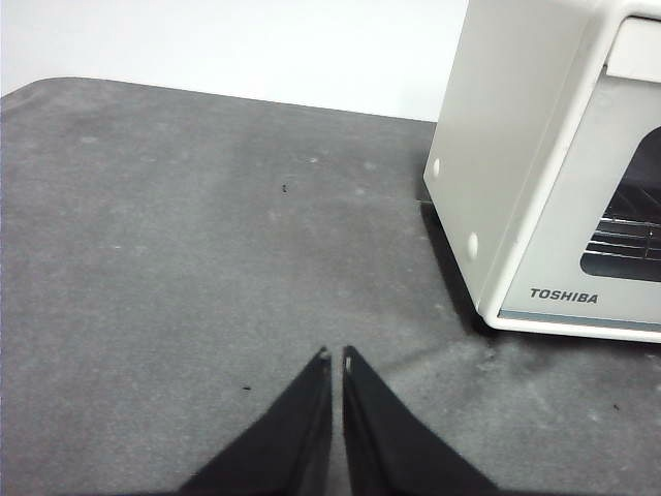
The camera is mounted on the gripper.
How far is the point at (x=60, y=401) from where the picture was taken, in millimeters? approx. 238mm
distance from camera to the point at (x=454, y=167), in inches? approx. 14.4in
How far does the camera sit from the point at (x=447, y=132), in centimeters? approx. 39.4cm
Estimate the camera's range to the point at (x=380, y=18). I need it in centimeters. approx. 63.3cm
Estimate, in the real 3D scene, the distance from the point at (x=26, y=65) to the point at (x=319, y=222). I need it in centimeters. approx. 53.9cm
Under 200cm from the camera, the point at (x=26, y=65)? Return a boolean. true
